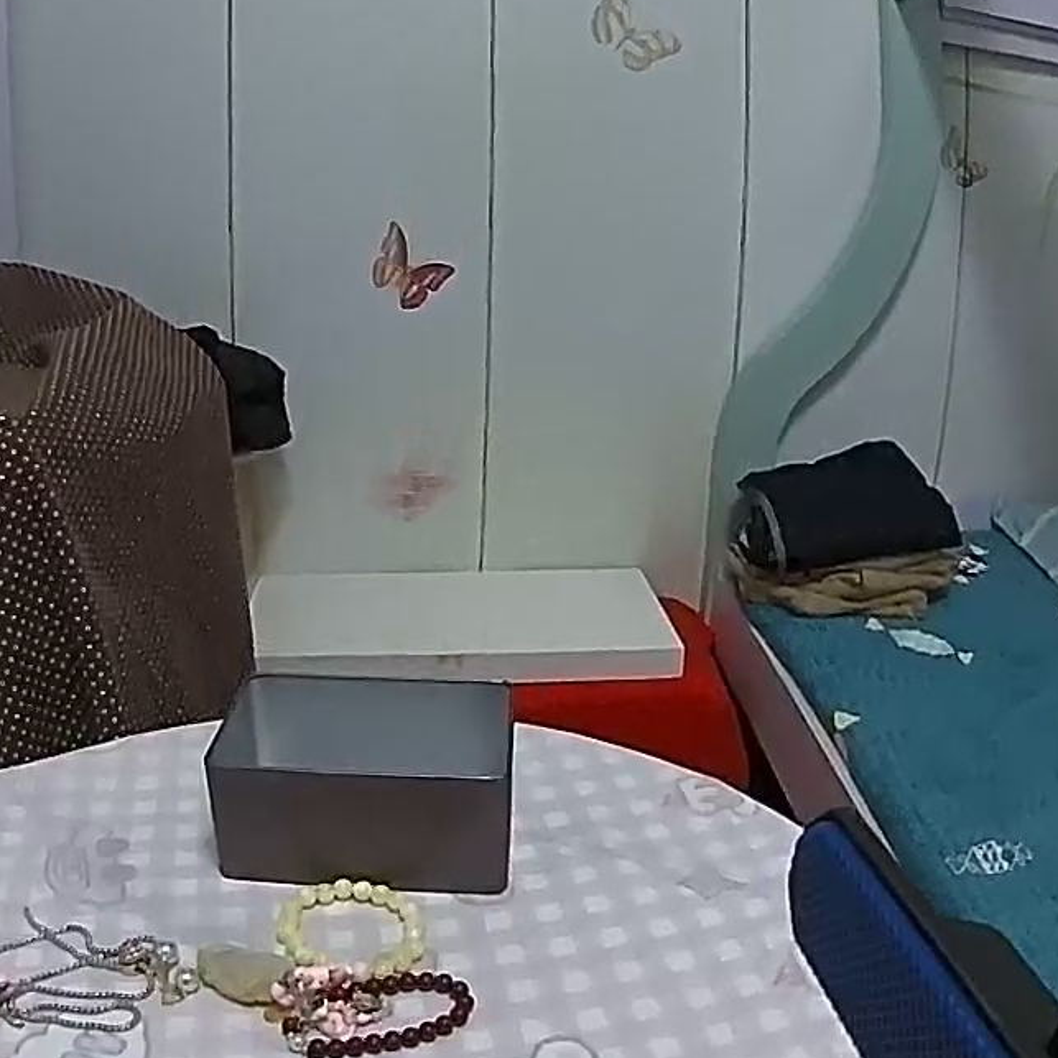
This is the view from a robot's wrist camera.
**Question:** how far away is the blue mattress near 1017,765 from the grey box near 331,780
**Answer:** 91.5 cm

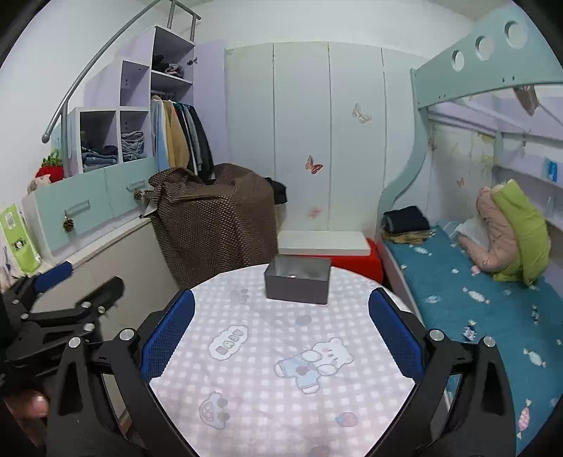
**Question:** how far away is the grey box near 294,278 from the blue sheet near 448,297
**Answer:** 82.8 cm

